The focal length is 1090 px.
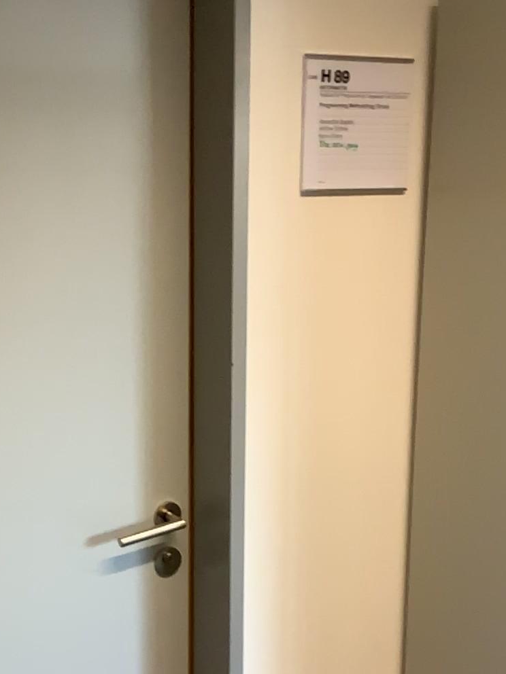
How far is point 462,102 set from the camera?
71.1 inches

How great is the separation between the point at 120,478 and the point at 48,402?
0.66 ft

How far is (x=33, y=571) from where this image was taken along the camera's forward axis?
1788 mm

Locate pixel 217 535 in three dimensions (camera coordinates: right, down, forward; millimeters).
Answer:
(-61, 339, 1842)

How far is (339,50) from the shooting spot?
5.88 feet

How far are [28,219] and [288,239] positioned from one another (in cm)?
42

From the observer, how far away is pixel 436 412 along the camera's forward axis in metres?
1.89

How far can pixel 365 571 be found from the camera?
77.9 inches

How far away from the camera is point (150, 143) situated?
1787mm

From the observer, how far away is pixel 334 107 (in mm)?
1799

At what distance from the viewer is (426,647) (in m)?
1.96

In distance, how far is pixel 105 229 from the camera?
1773mm

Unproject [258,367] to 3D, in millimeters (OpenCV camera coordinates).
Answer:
(8, 50, 1812)

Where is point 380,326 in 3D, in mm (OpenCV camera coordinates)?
(222, -18, 1913)
